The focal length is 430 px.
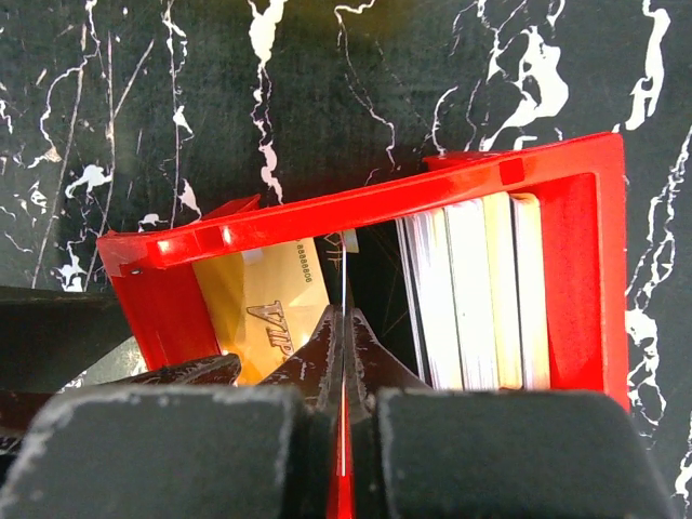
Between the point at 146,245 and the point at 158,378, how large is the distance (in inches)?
1.79

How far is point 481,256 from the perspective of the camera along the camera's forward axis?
16.0 centimetres

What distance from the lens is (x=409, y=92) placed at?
0.622 feet

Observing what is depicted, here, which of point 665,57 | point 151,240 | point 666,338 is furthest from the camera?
point 666,338

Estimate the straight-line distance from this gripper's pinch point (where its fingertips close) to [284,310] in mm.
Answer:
51

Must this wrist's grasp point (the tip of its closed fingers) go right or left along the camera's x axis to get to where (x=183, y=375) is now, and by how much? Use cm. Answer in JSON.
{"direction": "left", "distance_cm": 5.5}

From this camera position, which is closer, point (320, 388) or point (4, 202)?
point (320, 388)

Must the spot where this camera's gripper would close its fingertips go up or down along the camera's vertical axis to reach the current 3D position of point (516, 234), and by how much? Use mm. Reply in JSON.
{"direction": "up", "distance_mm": 31}

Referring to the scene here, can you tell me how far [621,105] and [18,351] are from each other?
27.4 cm

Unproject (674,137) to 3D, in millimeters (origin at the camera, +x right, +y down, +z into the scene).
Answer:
(159, -62, 206)

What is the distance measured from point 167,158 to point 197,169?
14mm

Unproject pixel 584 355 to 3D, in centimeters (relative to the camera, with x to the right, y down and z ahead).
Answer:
(8.3, 3.2, 14.9)

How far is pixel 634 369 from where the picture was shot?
23.7cm

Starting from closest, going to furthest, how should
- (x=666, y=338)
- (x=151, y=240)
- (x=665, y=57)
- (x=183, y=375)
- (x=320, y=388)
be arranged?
(x=320, y=388), (x=151, y=240), (x=183, y=375), (x=665, y=57), (x=666, y=338)

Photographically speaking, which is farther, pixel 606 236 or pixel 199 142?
pixel 199 142

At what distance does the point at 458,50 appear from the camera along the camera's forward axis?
0.19m

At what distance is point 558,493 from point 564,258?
133 millimetres

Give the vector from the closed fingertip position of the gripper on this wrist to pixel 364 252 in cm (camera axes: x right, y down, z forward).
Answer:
(0.9, -2.5, 5.2)

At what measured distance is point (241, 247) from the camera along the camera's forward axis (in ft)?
0.40

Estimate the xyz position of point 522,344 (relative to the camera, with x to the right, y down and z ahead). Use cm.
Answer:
(7.0, 3.3, 17.2)

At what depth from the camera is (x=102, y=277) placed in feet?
0.65

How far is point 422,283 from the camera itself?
16.0 cm

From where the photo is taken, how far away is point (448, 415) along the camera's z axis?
33 mm

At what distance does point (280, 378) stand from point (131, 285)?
9.9 centimetres

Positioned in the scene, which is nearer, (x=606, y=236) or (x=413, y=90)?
(x=606, y=236)

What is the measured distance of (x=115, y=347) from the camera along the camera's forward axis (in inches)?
7.35

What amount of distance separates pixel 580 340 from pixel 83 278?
0.21m
